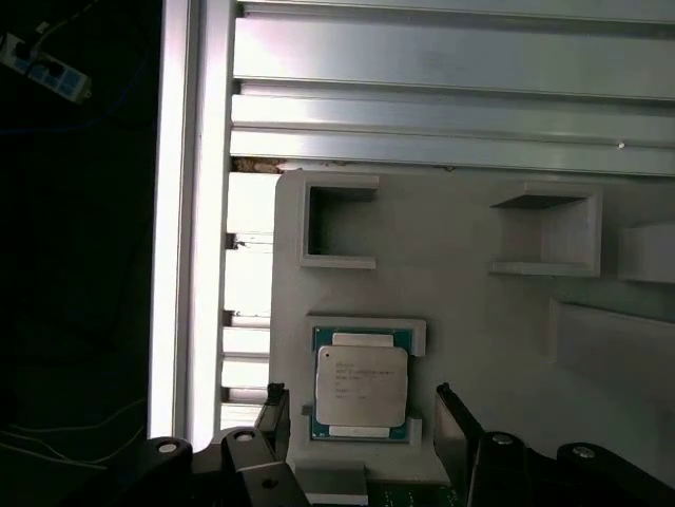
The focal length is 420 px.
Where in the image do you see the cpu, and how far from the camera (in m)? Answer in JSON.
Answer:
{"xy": [362, 382], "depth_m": 0.196}

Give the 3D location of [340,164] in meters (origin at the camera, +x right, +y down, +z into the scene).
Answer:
(0.002, -0.050, 0.217)

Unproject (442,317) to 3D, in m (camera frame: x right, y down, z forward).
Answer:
(0.054, 0.028, 0.210)

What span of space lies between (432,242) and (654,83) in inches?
5.69

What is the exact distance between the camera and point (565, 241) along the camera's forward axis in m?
0.190

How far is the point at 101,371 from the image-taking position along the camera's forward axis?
1.040m

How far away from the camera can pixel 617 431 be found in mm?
213

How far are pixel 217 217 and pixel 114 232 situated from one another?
3.119 ft

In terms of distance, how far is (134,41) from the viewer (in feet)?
3.363

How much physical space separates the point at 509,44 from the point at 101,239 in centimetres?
105.7

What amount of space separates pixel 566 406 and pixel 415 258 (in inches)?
4.30

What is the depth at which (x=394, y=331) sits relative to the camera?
198 millimetres

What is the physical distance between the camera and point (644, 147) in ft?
0.713

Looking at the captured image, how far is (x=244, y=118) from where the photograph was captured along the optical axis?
21.7 cm

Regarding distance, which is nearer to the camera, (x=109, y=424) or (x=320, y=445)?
(x=320, y=445)

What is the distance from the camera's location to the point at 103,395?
3.420ft

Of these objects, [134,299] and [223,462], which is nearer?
[223,462]

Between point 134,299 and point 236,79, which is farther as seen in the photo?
point 134,299
